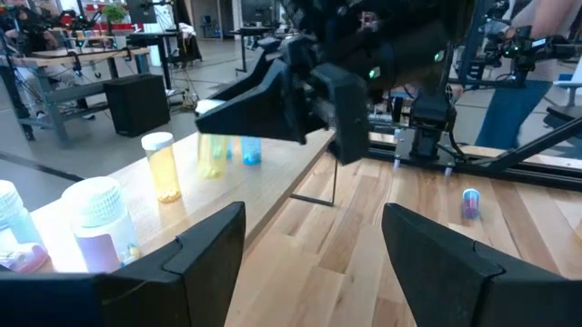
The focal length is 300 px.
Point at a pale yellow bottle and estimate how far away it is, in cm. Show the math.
Position in the image: (156, 142)
Opposite edges: (156, 132), (167, 201)
Size in the image = √((167 - 156)² + (201 - 132)²) = 70 px
Physical size ≈ 6.6 cm
Distance from the camera = focal length × physical size / size in the image = 300 × 6.6 / 70 = 28.3 cm
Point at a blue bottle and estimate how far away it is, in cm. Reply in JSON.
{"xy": [249, 153], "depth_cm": 34.9}
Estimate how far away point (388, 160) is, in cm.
69.2
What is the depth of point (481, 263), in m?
0.064
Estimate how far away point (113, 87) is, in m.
2.922
